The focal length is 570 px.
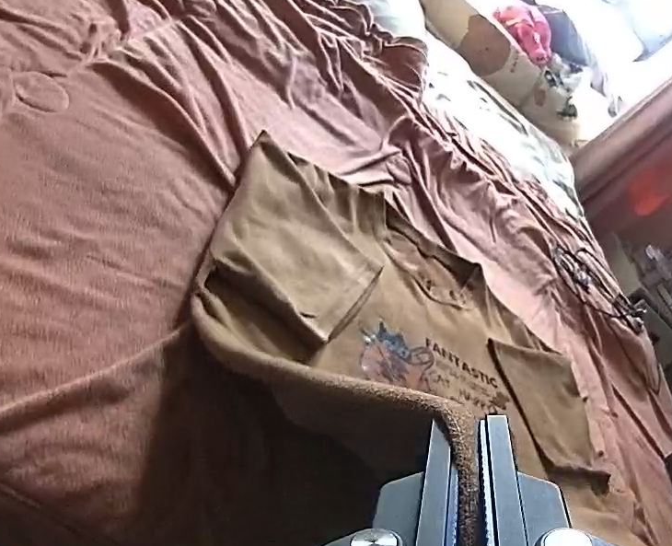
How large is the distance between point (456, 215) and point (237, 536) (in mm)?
667

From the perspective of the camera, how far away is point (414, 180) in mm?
829

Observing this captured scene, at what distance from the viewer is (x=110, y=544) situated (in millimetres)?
246

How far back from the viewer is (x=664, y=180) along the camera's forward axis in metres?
1.836

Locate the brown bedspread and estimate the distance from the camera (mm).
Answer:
(0, 235), 306 mm

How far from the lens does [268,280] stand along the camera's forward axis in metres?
0.429

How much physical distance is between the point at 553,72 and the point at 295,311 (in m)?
1.793

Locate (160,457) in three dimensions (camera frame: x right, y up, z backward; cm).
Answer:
(-9.9, -9.8, -29.0)

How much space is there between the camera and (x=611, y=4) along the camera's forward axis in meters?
2.146

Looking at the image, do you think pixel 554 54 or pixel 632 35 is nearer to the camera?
pixel 554 54

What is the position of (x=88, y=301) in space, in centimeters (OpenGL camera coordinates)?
(-15.3, -1.6, -32.4)

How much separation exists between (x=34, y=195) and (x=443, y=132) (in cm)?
83.5

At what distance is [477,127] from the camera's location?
1.290m

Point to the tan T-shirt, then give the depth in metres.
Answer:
(368, 308), 0.527 metres

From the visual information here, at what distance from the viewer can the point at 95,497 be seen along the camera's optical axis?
25.0cm

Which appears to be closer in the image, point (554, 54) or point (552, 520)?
point (552, 520)

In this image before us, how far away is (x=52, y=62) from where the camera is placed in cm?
43.2

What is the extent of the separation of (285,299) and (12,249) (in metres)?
0.205

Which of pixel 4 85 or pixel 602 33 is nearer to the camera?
pixel 4 85
